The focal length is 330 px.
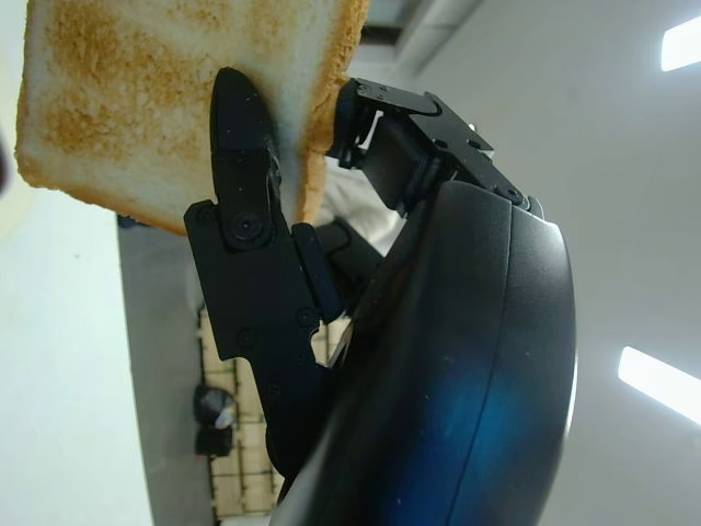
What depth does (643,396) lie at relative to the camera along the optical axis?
180.6 centimetres

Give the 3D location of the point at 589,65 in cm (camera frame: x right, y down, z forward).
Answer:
(157.0, -122.5, 205.2)

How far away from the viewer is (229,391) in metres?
3.912

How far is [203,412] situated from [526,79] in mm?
4427

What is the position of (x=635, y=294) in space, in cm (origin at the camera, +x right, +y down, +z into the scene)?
(165.5, 19.8, 183.4)

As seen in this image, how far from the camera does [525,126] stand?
2542mm

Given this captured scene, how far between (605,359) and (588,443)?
0.580 metres

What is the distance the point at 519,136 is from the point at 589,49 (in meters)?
0.673

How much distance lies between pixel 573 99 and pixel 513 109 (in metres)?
0.527

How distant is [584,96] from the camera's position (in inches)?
82.39

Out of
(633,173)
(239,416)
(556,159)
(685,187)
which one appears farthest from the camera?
(239,416)

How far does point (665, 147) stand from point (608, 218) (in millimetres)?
462

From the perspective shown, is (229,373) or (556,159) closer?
(556,159)

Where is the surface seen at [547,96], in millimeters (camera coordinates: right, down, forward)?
(1473, -1160, 2350)

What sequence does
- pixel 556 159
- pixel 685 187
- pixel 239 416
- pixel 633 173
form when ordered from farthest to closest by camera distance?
pixel 239 416, pixel 556 159, pixel 633 173, pixel 685 187

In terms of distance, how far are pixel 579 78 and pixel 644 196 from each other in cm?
90.9

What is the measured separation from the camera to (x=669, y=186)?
1647 millimetres

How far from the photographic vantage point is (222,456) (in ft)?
11.768

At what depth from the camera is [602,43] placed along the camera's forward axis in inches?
77.21

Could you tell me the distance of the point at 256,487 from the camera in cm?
351.5

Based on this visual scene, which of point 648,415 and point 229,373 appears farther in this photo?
point 229,373

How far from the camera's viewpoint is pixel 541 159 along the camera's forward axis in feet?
7.890

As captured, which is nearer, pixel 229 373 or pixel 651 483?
pixel 651 483
